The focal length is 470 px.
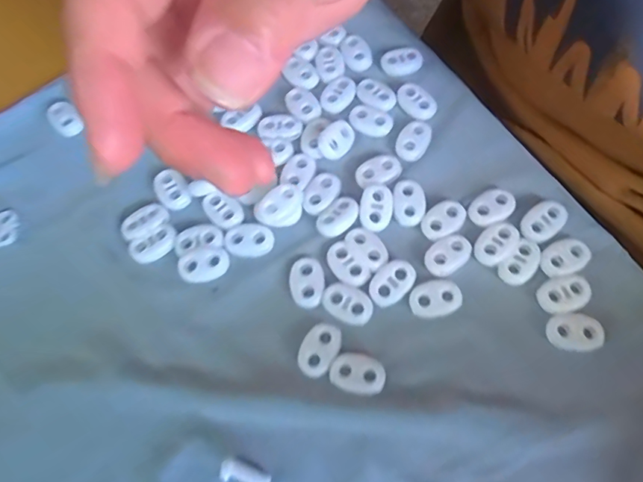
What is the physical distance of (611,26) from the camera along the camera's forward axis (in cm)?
15.4

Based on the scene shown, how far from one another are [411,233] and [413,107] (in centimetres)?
7.0

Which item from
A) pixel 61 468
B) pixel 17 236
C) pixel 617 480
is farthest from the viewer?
pixel 17 236

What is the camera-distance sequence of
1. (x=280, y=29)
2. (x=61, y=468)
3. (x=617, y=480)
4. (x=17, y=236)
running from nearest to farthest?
(x=280, y=29) → (x=617, y=480) → (x=61, y=468) → (x=17, y=236)

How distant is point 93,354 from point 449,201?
0.555 ft

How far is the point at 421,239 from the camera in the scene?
212mm

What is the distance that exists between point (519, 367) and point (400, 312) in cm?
5.3

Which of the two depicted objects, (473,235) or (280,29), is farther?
(473,235)

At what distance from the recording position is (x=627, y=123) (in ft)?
0.54

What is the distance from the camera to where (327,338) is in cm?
19.7

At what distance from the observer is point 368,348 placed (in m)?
0.20

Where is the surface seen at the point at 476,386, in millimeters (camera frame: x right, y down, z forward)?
(63, 59, 185)

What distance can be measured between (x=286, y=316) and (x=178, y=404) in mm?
56

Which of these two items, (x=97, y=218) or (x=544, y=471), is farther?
(x=97, y=218)

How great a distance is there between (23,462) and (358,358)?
0.14 meters

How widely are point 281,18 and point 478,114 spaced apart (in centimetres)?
15.3

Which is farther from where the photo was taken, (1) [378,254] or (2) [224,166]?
(1) [378,254]

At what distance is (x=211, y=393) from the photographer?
196 mm

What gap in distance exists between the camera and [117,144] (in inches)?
4.19

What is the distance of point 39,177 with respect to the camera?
9.79 inches

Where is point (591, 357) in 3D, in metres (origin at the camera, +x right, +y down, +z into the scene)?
(0.109, 0.047, 0.184)

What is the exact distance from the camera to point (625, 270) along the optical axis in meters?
0.20

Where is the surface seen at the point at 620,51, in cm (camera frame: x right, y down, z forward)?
(10.2, -6.5, 15.5)
